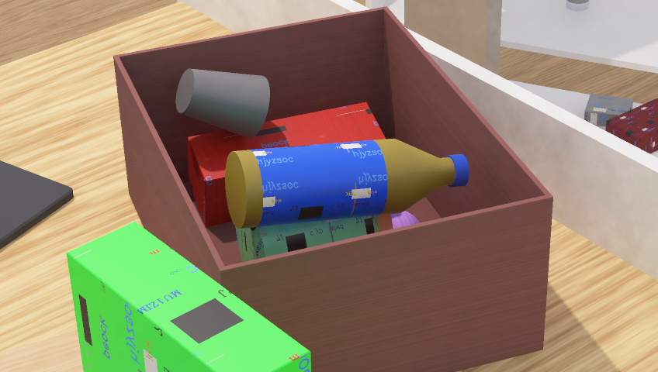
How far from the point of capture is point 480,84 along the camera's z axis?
5.294 ft

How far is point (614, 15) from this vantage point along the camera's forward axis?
9.151 ft

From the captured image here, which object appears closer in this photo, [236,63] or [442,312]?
[442,312]

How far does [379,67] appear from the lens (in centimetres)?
167.3

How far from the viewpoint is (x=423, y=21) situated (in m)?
2.56

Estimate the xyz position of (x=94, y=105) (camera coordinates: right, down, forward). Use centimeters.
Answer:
(-28.1, -9.7, 182.6)

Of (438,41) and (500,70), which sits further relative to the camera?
(500,70)

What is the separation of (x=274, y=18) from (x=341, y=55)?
0.858 ft

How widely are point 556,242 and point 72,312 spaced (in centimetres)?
49.4

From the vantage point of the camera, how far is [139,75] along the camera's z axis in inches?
62.16

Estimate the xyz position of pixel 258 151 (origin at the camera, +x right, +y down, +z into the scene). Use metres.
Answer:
(-0.063, -0.031, 1.352)

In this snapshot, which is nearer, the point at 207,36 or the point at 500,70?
the point at 207,36

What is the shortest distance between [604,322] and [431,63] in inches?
12.17

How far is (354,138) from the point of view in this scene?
159.9 cm

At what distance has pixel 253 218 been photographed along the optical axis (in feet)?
4.39

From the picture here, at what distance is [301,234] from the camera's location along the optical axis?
1404 mm

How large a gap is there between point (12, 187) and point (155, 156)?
284 mm
